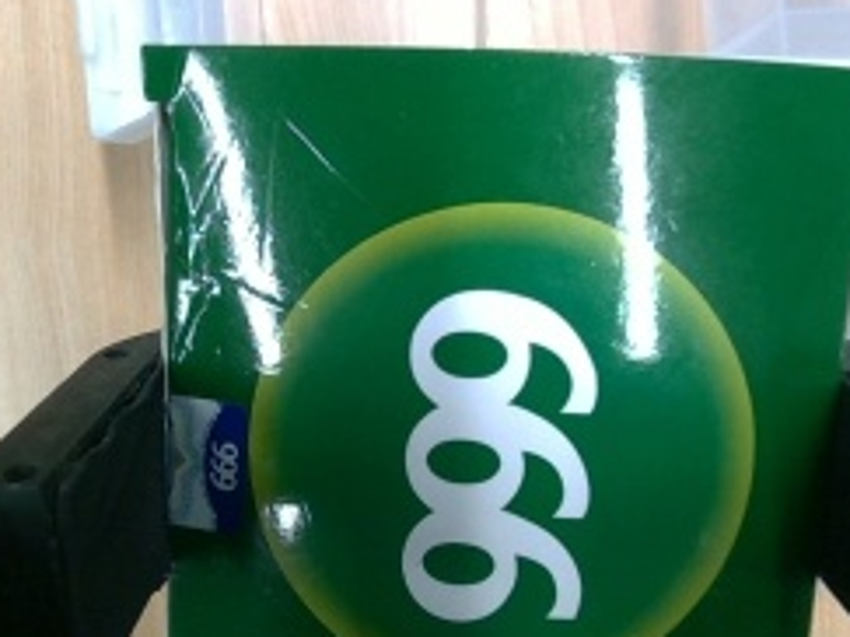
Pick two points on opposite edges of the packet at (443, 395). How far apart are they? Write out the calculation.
True size ≈ 7.2 cm
Opposite edges: (172, 392), (829, 401)
Size in pixels = sqrt((829 - 172)^2 + (401 - 392)^2) = 657 px
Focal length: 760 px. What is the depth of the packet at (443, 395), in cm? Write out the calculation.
Depth = focal length * true size / size in pixels = 760 * 7.2 / 657 = 8.3 cm
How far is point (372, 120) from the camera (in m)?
0.08
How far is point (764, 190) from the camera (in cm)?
7.9
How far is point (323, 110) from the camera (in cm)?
7.8
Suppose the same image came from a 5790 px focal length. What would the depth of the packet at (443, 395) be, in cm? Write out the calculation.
Depth = focal length * true size / size in pixels = 5790 * 7.2 / 657 = 63.5 cm
